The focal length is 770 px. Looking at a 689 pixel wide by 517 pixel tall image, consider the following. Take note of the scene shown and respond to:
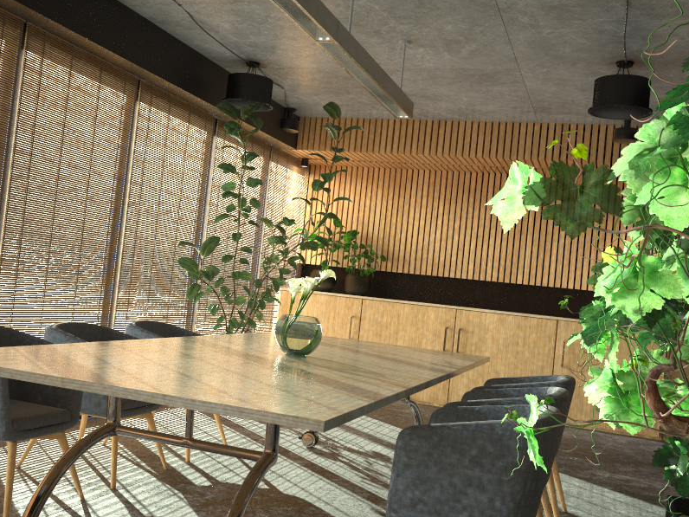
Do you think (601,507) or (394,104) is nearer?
(601,507)

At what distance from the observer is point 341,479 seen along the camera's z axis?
5.52m

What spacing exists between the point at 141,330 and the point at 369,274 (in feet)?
17.8

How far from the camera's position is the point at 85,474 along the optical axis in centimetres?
493

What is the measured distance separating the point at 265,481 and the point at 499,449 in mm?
2557

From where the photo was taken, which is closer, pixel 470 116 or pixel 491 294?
pixel 470 116

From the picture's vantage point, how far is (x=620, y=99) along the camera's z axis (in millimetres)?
6278

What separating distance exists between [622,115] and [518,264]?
3.79 m

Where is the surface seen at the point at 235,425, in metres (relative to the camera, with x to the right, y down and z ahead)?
(-1.00, 1.54, 7.07)

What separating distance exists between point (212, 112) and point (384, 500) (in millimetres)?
4676

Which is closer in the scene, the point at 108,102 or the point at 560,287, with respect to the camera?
the point at 108,102

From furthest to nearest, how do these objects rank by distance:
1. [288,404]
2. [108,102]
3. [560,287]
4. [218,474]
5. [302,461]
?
[560,287] → [108,102] → [302,461] → [218,474] → [288,404]

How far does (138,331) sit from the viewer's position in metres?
5.75

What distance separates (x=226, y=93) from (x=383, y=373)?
4284 millimetres

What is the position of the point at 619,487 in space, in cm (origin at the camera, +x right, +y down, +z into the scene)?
(220, 183, 617)

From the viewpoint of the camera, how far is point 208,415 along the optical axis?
743 centimetres

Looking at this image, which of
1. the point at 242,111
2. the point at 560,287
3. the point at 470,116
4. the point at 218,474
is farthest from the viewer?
the point at 560,287

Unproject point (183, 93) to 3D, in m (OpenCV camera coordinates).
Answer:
(-1.56, -1.59, 7.40)

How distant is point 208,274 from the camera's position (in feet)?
25.1

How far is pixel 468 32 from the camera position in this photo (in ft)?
20.1

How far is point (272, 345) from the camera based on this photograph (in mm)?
5245

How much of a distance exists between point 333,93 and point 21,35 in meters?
3.74

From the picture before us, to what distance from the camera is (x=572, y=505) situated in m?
5.47
